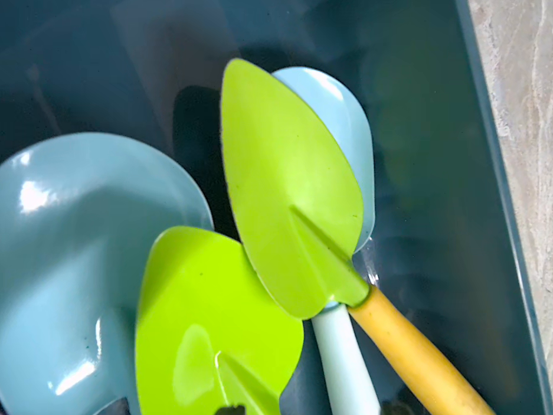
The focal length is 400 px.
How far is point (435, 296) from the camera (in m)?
0.202
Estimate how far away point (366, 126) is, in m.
0.176
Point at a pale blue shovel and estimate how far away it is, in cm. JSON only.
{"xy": [66, 215], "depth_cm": 11.8}
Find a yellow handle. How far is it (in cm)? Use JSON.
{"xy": [441, 388], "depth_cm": 18.7}
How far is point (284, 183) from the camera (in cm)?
15.1
